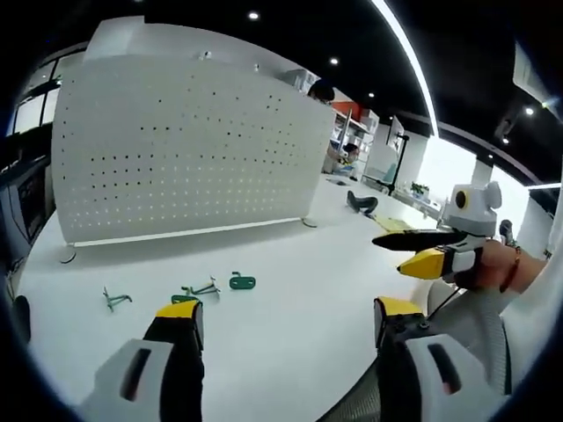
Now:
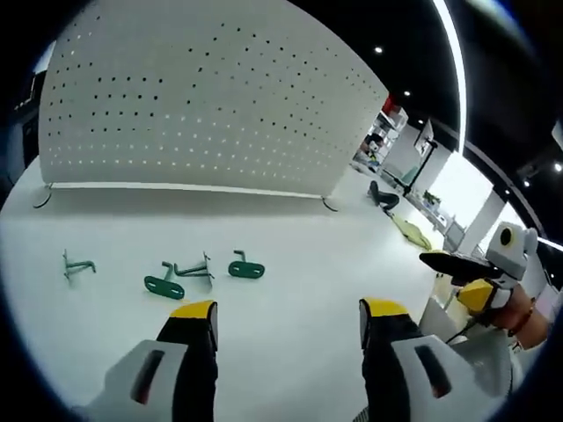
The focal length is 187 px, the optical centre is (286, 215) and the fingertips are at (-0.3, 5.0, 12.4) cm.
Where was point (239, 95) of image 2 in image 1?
[213, 145]
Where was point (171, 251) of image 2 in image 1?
[185, 278]
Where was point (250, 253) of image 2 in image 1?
[244, 272]
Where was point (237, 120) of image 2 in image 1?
[214, 166]
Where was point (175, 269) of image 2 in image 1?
[191, 290]
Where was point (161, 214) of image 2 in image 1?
[172, 255]
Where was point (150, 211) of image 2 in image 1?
[163, 253]
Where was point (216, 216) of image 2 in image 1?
[214, 250]
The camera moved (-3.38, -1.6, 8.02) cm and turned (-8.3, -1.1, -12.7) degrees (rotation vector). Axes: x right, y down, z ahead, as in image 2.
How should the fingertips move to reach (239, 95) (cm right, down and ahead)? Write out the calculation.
Same point in image 1: (213, 145)
Lens distortion: too large to triangulate
Estimated depth ≈ 23.7 cm
Right of the camera ≈ -7.1 cm
Down from the camera ≈ -18.4 cm
From the fingertips = (right, down, depth) − fingertips = (-7.1, -18.4, 23.7) − (-0.3, 5.0, 12.4) = (-6.8, -23.4, 11.3) cm
Between the fingers? no
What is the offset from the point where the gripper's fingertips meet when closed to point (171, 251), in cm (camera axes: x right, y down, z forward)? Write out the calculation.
Same point in image 1: (185, 278)
Lens distortion: too large to triangulate
Estimated depth ≈ 19.7 cm
Right of the camera ≈ -14.1 cm
Down from the camera ≈ 4.4 cm
From the fingertips = (right, down, depth) − fingertips = (-14.1, 4.4, 19.7) − (-0.3, 5.0, 12.4) = (-13.8, -0.6, 7.3) cm
Between the fingers? no
